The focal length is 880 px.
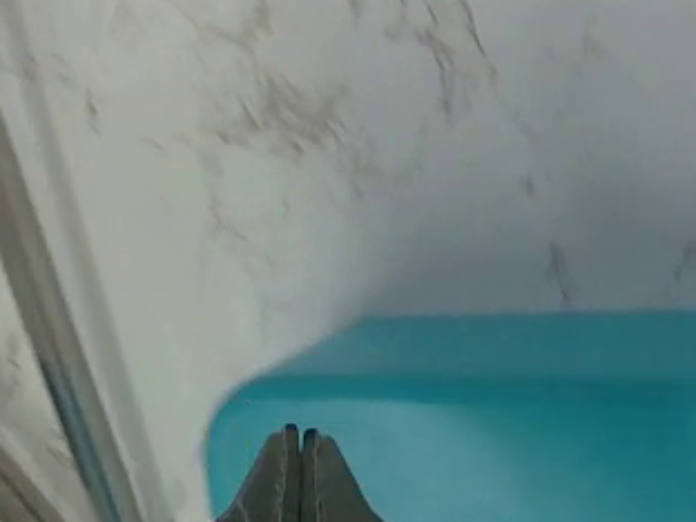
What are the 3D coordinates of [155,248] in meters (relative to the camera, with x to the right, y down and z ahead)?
(-0.060, -0.003, 0.268)

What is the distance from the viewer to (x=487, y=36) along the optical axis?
222 millimetres

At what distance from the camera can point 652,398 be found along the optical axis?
15.1 centimetres

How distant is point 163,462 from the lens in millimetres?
279

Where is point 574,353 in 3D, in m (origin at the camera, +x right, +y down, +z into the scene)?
(0.046, 0.019, 0.180)

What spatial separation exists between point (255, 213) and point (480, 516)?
0.12 metres

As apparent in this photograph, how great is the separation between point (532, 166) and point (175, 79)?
10.6 centimetres

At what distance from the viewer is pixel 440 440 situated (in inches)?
6.55

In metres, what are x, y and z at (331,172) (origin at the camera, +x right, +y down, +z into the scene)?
(-0.005, -0.024, 0.242)

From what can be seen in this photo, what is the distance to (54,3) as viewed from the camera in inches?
10.59

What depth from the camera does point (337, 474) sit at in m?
0.12

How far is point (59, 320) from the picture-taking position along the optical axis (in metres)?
0.27

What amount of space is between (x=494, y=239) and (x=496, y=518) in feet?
0.28

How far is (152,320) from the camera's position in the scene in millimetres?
272

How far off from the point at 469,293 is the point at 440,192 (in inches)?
1.08

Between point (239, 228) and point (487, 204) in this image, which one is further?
point (239, 228)

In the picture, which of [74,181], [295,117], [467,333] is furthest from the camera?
[74,181]

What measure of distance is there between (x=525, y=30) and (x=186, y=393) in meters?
0.14

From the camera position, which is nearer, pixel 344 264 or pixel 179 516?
pixel 344 264

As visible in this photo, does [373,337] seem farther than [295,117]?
No

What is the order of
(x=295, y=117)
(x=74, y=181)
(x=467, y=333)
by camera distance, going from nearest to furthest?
(x=467, y=333), (x=295, y=117), (x=74, y=181)

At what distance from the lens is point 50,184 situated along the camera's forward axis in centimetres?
27.9

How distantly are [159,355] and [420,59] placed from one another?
0.397ft
